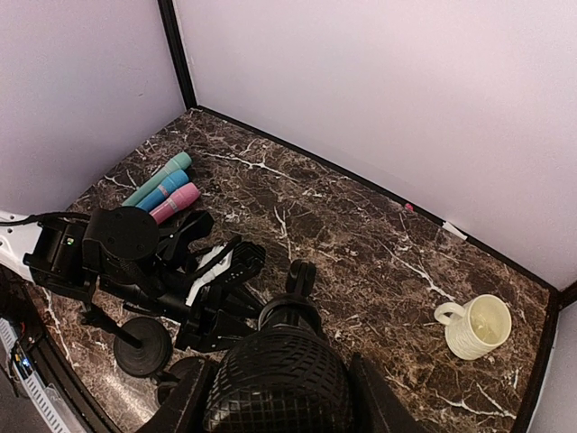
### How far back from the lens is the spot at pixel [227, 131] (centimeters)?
about 82.4 cm

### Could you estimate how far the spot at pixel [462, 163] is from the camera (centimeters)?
about 51.3 cm

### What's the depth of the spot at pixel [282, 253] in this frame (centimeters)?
about 59.4 cm

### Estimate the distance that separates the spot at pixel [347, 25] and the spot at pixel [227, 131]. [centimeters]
about 45.5 cm

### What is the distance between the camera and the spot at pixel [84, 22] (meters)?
about 0.526 m

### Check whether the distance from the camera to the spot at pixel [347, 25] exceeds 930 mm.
no

